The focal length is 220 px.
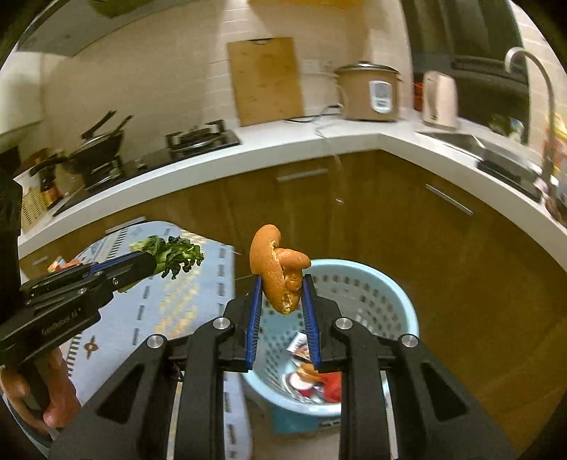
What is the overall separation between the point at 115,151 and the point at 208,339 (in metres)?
0.88

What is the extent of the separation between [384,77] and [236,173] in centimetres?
64.0

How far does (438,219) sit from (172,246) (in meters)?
0.53

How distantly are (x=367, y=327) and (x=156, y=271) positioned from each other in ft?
1.29

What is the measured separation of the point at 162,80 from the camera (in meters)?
0.72

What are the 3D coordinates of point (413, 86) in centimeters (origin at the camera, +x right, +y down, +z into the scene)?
(70.9, -77.9, 83.4)

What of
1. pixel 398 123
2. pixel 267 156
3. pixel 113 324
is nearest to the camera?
pixel 113 324

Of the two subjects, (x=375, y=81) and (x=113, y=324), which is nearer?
(x=113, y=324)

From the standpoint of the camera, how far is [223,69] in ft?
2.56

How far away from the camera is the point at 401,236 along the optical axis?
592 millimetres

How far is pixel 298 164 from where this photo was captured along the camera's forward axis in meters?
0.54

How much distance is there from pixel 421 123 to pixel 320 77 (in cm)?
55.0

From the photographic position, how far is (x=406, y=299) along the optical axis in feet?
0.93

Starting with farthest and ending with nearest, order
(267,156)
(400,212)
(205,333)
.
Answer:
(400,212) > (267,156) > (205,333)

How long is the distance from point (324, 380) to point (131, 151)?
1175 millimetres

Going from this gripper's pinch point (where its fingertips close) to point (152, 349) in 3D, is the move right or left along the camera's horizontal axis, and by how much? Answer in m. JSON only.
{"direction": "left", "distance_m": 0.048}

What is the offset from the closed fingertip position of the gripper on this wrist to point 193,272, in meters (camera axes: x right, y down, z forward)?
(-0.138, 0.028, 0.182)

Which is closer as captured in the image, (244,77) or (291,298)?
(291,298)

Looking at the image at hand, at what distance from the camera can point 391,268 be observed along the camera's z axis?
2.240ft

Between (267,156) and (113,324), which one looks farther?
(267,156)

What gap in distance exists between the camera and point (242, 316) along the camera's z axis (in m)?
0.09

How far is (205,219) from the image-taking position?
547 millimetres

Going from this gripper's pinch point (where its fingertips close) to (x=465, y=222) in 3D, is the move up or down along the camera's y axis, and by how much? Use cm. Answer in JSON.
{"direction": "up", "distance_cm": 5.2}

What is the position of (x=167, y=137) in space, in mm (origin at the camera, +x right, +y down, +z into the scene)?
(-417, -337, 662)

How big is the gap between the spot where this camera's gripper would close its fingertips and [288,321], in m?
0.33

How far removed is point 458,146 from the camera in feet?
1.28

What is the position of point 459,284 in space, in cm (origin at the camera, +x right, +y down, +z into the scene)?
(42.3, 12.9, 38.2)
